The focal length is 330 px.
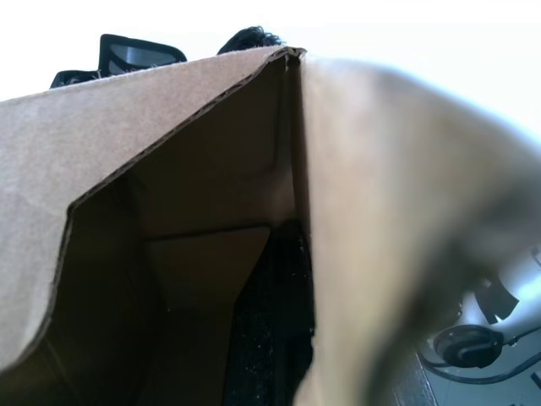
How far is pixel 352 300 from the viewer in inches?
4.22

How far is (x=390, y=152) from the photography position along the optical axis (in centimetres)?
11.2

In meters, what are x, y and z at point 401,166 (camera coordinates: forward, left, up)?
(0.116, -0.046, 0.012)

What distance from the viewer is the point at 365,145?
0.106 meters

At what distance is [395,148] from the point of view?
0.370ft

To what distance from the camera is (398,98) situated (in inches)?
4.55

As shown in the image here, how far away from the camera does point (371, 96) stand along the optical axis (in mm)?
107

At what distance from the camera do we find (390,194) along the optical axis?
0.116m

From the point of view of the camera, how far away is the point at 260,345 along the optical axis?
0.215ft

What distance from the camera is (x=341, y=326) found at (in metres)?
0.098
